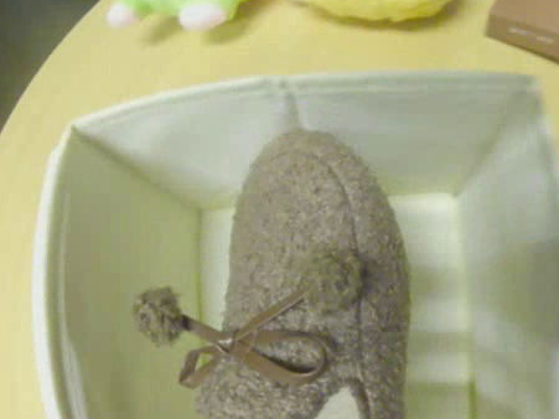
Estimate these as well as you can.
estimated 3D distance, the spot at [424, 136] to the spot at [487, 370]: 0.160 m.
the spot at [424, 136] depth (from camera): 0.182 m.
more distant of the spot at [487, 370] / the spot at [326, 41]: The spot at [326, 41].
